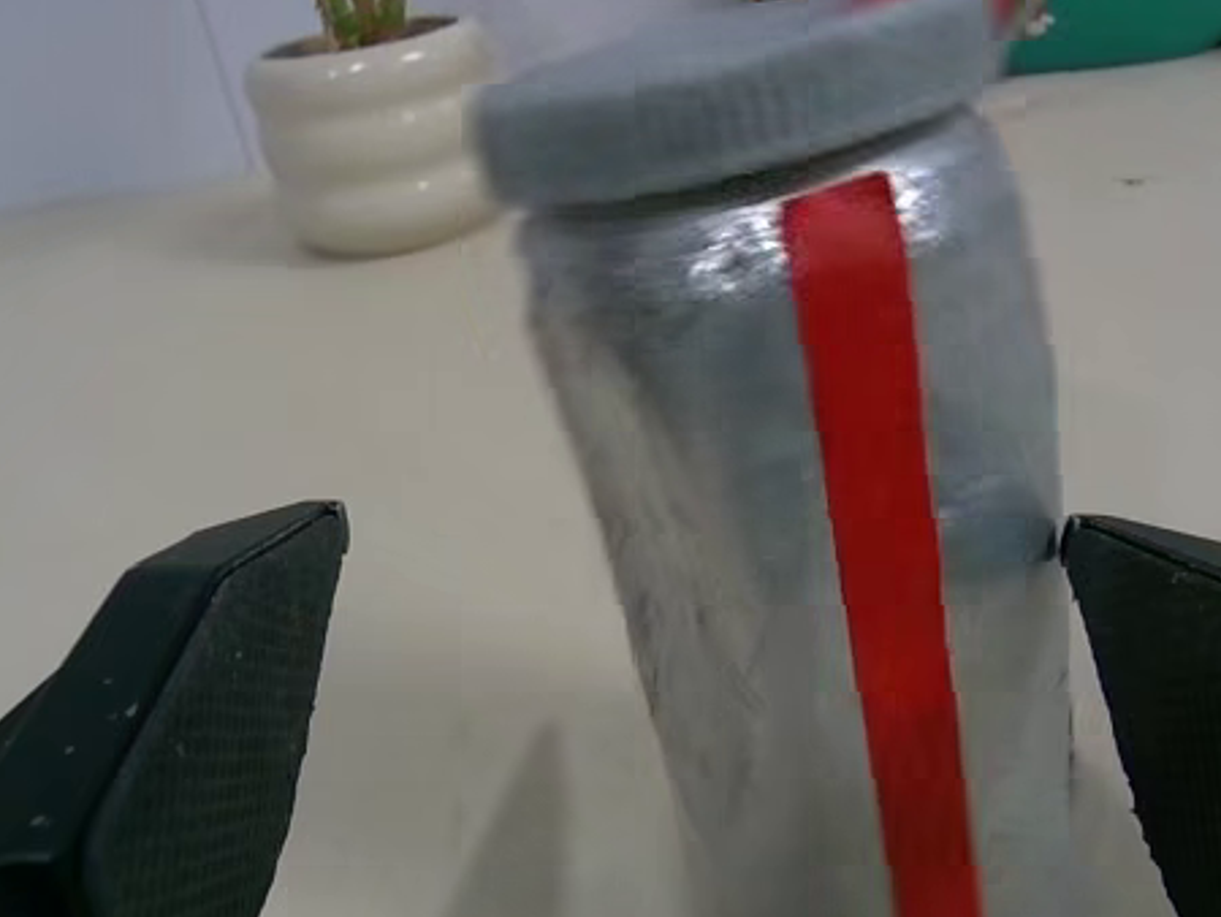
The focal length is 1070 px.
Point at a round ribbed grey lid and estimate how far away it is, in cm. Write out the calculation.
Pixel: (709, 96)
Edges: (484, 154), (992, 27)
Span in the image = √((992 - 484)² + (154 - 27)²) = 524 px
True span ≈ 4.1 cm
Depth = focal length × true span / span in the image = 1070 × 4.1 / 524 = 8.4 cm
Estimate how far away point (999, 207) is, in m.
0.086
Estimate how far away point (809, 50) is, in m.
0.075
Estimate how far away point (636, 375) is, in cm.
8.6
